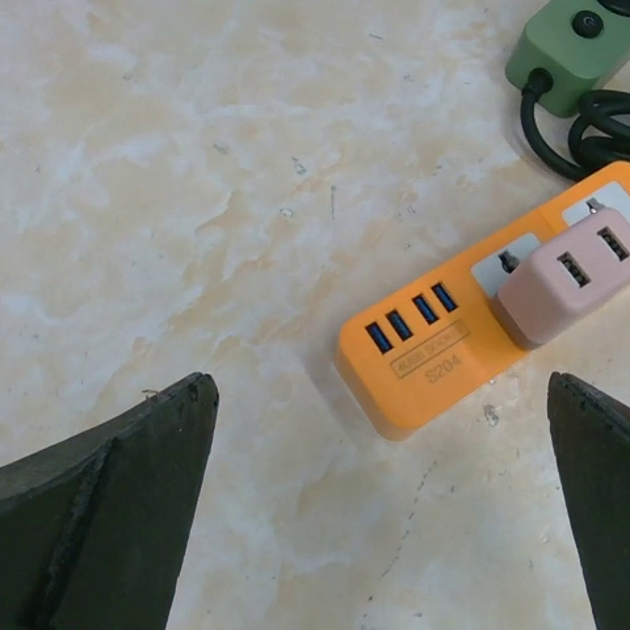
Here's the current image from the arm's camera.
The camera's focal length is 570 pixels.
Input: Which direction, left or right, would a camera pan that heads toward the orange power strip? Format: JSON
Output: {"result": "right"}
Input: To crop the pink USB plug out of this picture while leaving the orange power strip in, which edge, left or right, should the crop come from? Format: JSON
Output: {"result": "right"}
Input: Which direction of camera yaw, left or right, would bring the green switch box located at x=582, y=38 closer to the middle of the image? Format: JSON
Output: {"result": "right"}
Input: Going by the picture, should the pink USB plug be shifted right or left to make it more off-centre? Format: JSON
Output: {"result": "right"}
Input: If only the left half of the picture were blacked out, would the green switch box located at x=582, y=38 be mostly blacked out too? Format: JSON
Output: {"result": "no"}
